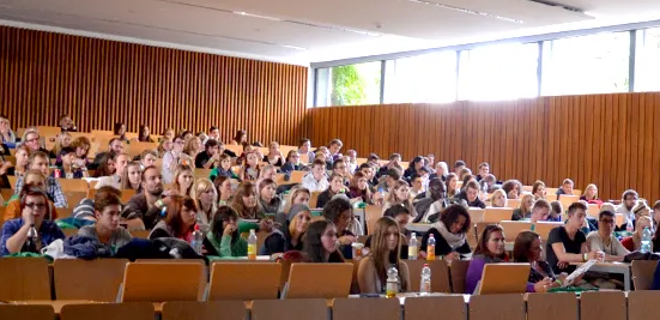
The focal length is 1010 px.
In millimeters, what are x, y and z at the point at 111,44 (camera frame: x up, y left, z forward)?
(2014, 3820, 17595)

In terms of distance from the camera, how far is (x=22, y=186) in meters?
7.62

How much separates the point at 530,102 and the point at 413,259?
10.4 m

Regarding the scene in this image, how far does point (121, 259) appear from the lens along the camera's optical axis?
18.2 feet

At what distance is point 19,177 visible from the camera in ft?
27.3

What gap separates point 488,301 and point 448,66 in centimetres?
1252

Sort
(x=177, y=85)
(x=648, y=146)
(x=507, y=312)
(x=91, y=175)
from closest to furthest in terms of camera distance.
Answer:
(x=507, y=312) < (x=91, y=175) < (x=648, y=146) < (x=177, y=85)

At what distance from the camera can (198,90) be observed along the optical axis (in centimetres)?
1866

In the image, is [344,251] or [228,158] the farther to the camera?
[228,158]

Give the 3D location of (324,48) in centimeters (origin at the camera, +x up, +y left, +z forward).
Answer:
(202, 11, 1839)

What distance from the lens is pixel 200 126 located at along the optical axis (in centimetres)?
1872

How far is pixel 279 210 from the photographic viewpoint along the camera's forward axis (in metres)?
8.38

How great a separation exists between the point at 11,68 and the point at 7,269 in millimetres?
12009

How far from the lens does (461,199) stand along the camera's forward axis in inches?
462

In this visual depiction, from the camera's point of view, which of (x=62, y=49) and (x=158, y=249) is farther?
(x=62, y=49)

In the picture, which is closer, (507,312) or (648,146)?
(507,312)

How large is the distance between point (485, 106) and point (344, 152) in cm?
281

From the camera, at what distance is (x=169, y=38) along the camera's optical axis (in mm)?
17704

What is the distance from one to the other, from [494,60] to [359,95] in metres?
3.26

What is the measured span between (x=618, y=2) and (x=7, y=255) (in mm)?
10158

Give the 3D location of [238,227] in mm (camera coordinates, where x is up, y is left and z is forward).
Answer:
(-494, 671, 7387)

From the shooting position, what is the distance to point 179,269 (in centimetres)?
486

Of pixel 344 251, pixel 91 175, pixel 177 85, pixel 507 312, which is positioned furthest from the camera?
pixel 177 85
